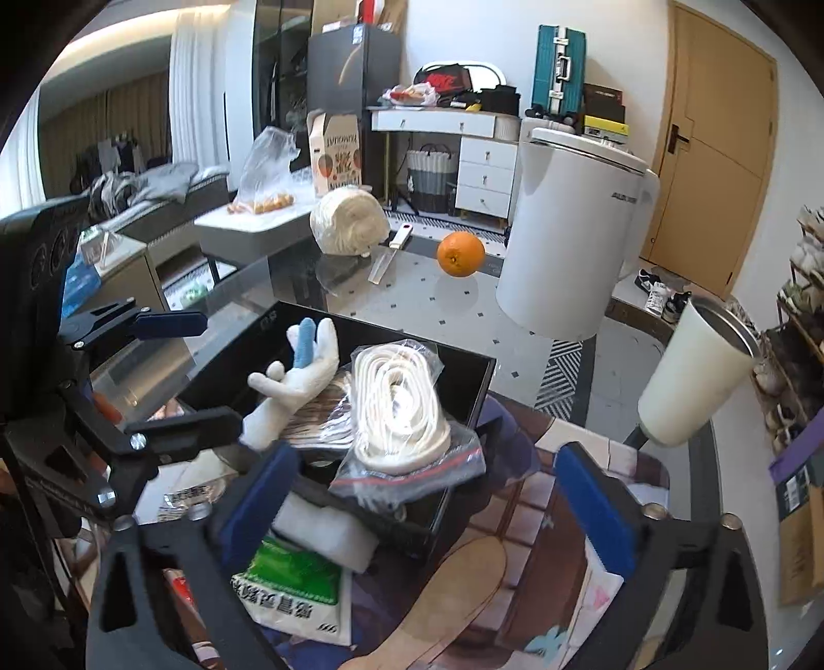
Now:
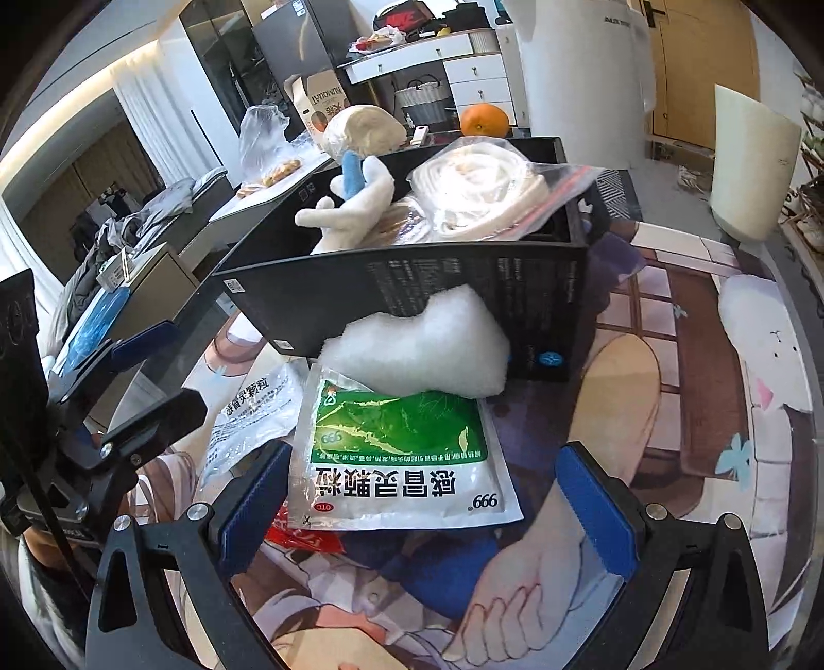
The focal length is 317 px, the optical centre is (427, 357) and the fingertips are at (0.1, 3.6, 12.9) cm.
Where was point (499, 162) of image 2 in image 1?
[422, 393]
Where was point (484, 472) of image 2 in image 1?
[332, 612]
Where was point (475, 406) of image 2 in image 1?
[339, 570]
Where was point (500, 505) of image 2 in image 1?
[337, 633]
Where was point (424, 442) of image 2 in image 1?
[298, 582]
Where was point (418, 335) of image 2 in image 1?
[312, 526]
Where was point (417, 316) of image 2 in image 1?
[317, 508]
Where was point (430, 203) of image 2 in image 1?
[358, 408]
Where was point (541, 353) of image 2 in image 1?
[406, 550]
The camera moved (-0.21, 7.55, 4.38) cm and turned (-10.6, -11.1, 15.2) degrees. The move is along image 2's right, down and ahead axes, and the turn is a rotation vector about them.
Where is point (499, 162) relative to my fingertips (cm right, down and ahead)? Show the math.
In image 1: (422, 393)
Lens distortion: too large to triangulate
Depth by eye ≈ 12.2 cm
Right of the camera ≈ 3.3 cm
Down from the camera ≈ -8.9 cm
Offset = (right, down, depth) − fingertips = (3.3, -8.9, 12.2) − (0.1, 3.6, 12.9) = (3.2, -12.5, -0.7) cm
Between the fingers? no
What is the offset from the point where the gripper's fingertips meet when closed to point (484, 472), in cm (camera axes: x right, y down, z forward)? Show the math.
In image 1: (332, 612)
Lens distortion: too large to triangulate
Depth by eye ≈ 11.0 cm
Right of the camera ≈ 2.1 cm
Down from the camera ≈ 4.2 cm
Offset = (right, down, depth) − fingertips = (2.1, 4.2, 11.0) − (0.1, 3.6, 12.9) = (2.0, 0.6, -1.9) cm
Between the fingers? yes
